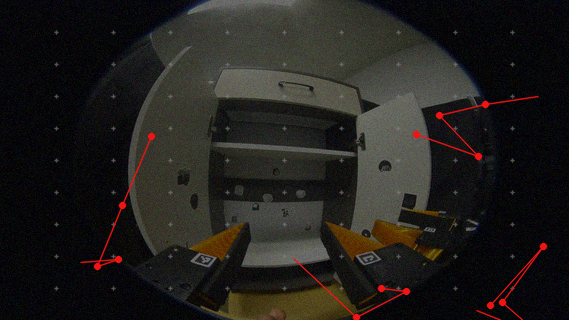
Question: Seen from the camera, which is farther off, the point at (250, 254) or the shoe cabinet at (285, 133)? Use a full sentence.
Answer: Between the point at (250, 254) and the shoe cabinet at (285, 133), the object deeper in the scene is the shoe cabinet at (285, 133).

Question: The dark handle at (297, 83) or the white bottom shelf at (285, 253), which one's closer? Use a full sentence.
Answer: Between the dark handle at (297, 83) and the white bottom shelf at (285, 253), the nearer to the camera turns out to be the dark handle.

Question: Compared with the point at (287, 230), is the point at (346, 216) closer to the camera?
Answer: Yes

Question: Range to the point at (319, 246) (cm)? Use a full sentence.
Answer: Looking through the camera, the point at (319, 246) is about 51 cm away.

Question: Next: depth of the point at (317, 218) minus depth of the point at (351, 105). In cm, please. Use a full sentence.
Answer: Subtracting the depth of the point at (351, 105) from that of the point at (317, 218) gives 24 cm.

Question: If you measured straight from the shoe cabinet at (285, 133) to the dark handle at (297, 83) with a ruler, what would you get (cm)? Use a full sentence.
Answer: Going straight from the shoe cabinet at (285, 133) to the dark handle at (297, 83) covers 30 cm.

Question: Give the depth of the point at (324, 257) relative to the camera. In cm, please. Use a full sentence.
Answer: The distance from the camera to the point at (324, 257) comes out to 41 cm.

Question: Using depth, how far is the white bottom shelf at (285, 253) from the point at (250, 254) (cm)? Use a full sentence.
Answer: The straight-line distance between the white bottom shelf at (285, 253) and the point at (250, 254) is 14 cm.

